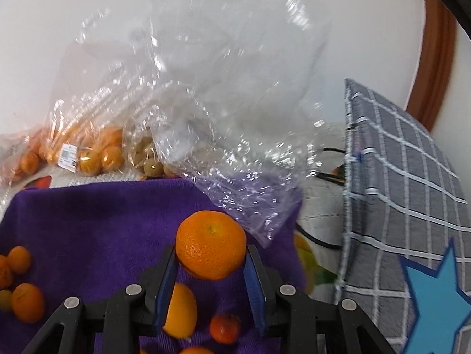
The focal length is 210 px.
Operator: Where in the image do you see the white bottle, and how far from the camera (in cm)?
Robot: I'd need a view that shows the white bottle, and this one doesn't.
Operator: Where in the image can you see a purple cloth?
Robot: (97,224)
